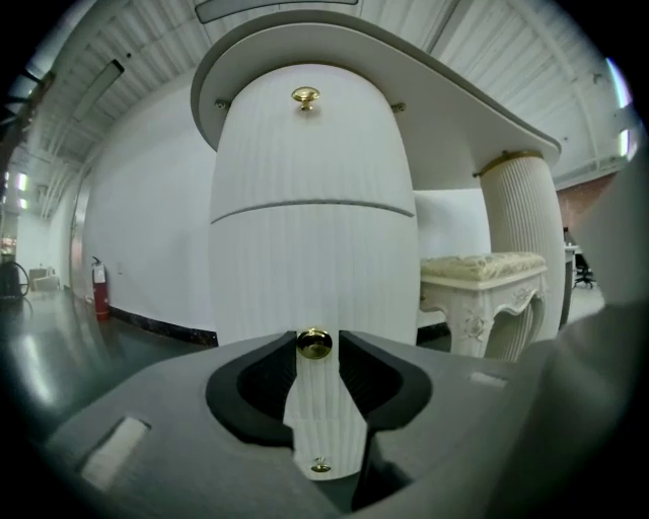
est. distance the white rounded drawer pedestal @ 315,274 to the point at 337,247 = 28 mm
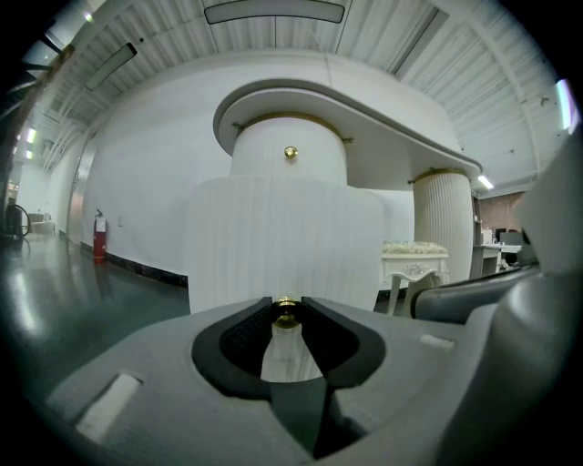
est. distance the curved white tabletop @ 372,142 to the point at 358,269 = 425 mm
